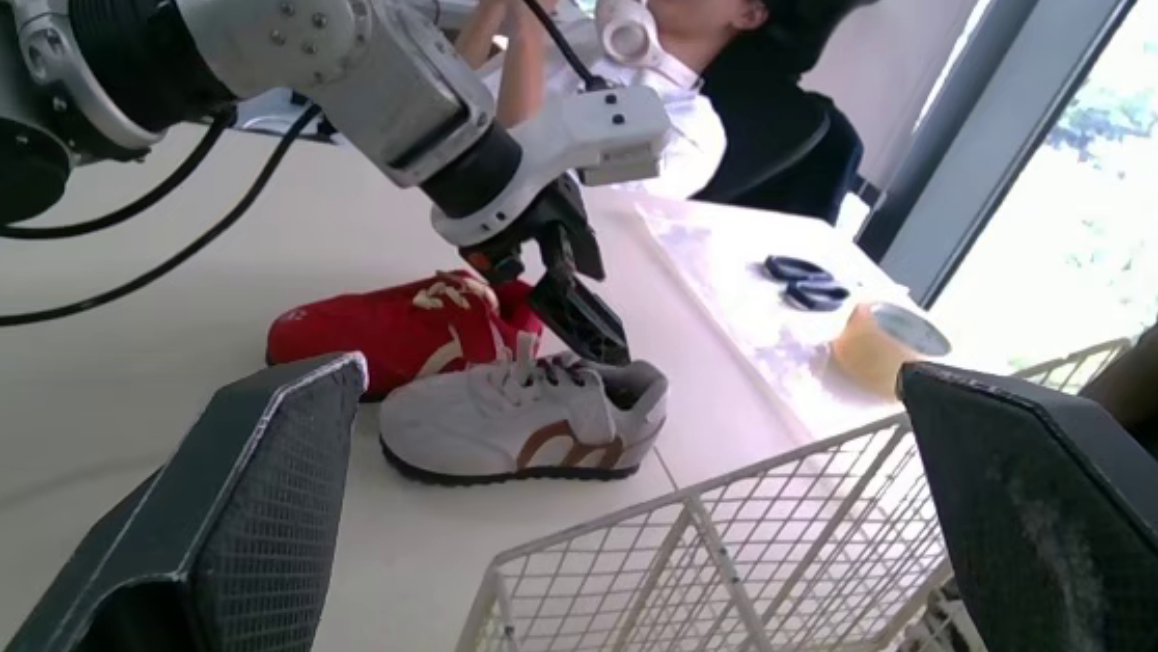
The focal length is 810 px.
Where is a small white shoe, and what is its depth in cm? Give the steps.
Position in the image: (559, 416)
Edges: (380, 421), (664, 410)
Apparent size = √((664 − 380)² + (421 − 410)²) = 284 px
Real size ≈ 14.4 cm
Distance = focal length × real size ÷ apparent size = 810 × 14.4 ÷ 284 = 41.1 cm
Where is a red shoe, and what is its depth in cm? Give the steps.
Position in the image: (443, 322)
Edges: (390, 290), (414, 378)
Apparent size = √((414 − 390)² + (378 − 290)²) = 91 px
Real size ≈ 5.0 cm
Distance = focal length × real size ÷ apparent size = 810 × 5.0 ÷ 91 = 44.5 cm
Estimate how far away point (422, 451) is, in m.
0.389
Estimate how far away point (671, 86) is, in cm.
93.8
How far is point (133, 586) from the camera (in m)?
0.057
